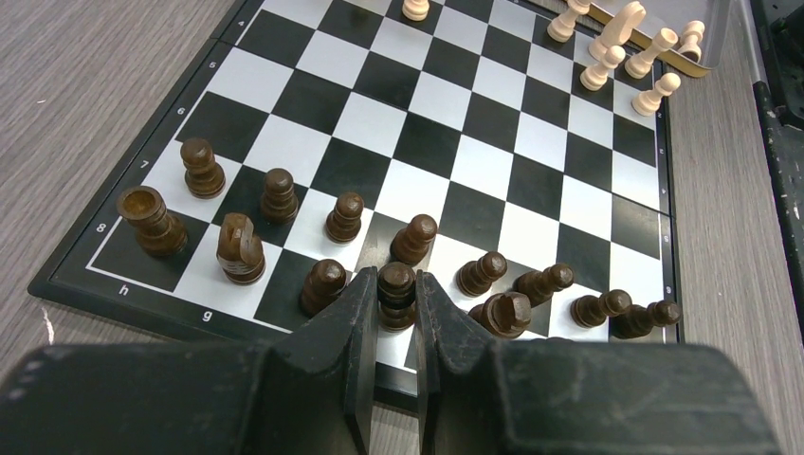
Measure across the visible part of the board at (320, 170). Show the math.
Real size ≈ 30.2 cm
Edges: (113, 170), (669, 170)
Apparent size = 669 - 113 = 556 px
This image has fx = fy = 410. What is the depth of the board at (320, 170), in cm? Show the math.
Depth = focal length * real size / apparent size = 410 * 30.2 / 556 = 22.3 cm
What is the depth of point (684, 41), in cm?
33.6
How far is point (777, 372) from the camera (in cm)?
23.5
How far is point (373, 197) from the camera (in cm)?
19.5
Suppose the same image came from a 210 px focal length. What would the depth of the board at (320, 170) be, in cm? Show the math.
Depth = focal length * real size / apparent size = 210 * 30.2 / 556 = 11.4 cm
